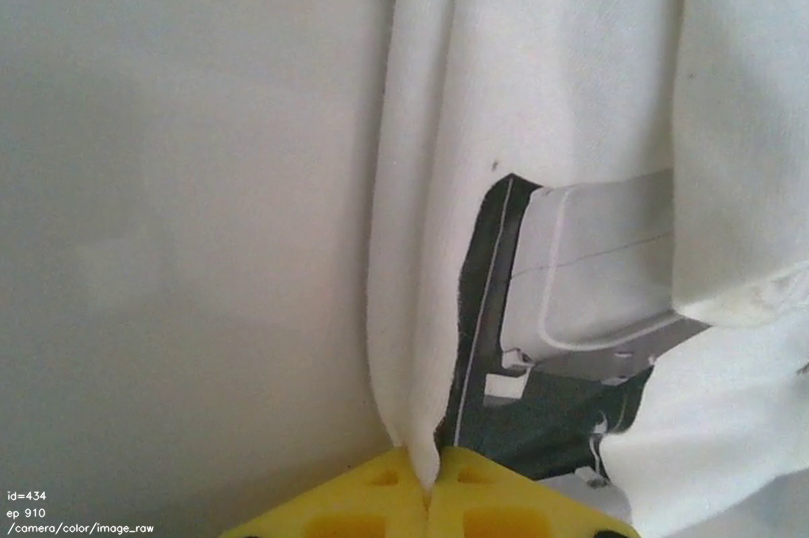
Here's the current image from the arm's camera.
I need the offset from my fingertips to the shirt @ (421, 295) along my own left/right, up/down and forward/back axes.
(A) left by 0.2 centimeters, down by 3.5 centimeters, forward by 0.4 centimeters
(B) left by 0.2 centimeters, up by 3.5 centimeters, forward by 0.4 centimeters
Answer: (B)
